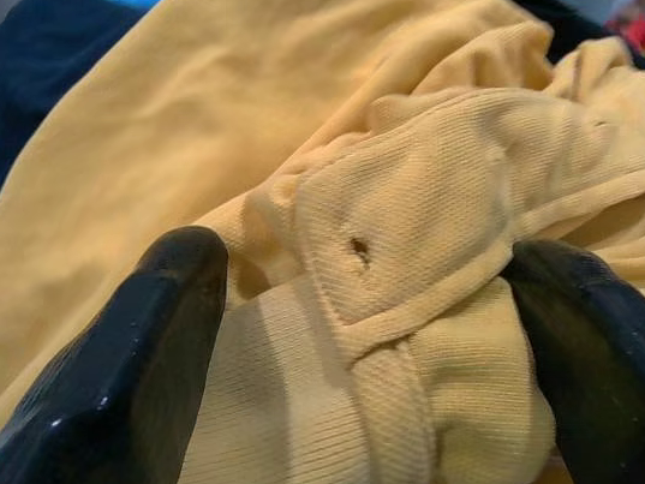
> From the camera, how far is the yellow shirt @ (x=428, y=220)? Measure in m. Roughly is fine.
Roughly 0.09m
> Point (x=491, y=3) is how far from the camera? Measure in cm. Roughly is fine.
Roughly 16cm
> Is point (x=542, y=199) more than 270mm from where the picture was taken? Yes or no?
No
